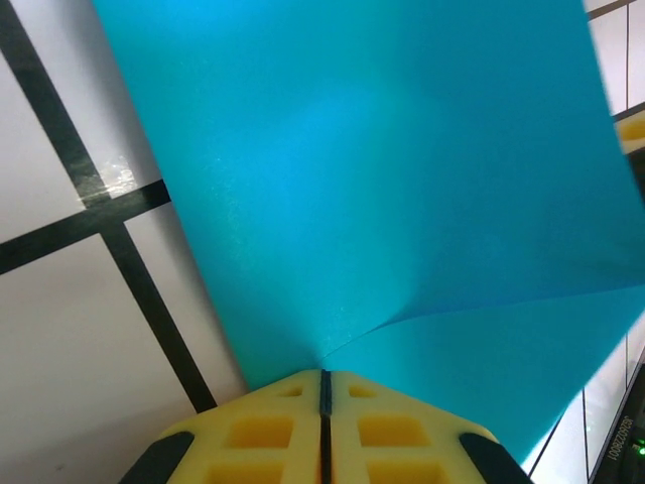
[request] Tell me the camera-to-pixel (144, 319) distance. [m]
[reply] The camera sees pixel (144, 319) at a depth of 0.069 metres.
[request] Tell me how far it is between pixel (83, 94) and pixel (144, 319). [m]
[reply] Pixel (83, 94) and pixel (144, 319) sit about 0.037 metres from each other.
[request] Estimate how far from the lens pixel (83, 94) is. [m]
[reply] In this image, the depth of pixel (83, 94) is roughly 0.060 metres.
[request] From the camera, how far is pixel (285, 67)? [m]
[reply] From the lens, pixel (285, 67) is about 0.082 metres away.
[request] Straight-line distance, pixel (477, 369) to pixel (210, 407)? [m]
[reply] The direct distance between pixel (477, 369) and pixel (210, 407) works out to 0.085 metres.
